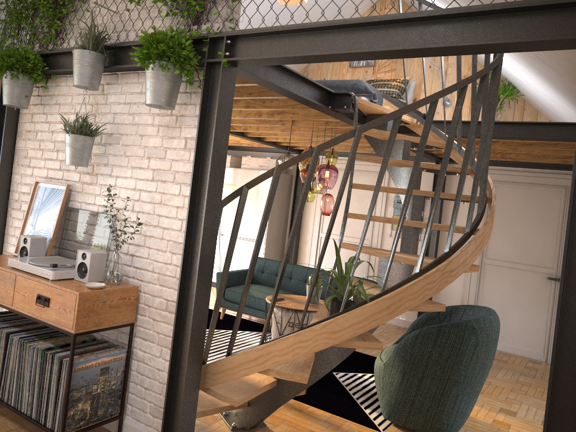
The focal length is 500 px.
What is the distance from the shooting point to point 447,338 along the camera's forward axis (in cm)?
349

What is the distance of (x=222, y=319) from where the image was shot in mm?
6282

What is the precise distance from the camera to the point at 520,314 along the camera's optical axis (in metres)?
6.27

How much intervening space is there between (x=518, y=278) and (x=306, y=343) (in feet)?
14.9

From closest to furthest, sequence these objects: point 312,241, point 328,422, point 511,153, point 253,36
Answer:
point 253,36 < point 328,422 < point 511,153 < point 312,241

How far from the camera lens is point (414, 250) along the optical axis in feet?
11.6

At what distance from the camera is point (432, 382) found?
11.6 ft

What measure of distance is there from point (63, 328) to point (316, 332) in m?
1.43

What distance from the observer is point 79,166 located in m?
3.60

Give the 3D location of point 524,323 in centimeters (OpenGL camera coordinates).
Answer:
(296, -161, -623)

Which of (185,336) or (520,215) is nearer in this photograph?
(185,336)

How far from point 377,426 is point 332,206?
85.8 inches

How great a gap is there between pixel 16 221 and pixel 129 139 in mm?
1417

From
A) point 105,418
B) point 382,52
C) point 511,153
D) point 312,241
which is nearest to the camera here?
point 382,52

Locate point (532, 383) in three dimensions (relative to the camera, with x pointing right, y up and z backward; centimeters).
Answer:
(256, -197, -520)

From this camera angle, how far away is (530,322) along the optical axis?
620 cm

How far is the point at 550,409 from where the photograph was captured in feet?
6.19

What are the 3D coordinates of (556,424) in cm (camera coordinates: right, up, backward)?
(101, -87, -187)

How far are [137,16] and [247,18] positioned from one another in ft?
11.3

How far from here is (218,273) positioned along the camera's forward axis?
6296 millimetres

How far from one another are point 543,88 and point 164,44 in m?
3.41

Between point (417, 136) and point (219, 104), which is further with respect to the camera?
point (417, 136)

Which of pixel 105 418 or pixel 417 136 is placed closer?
pixel 105 418
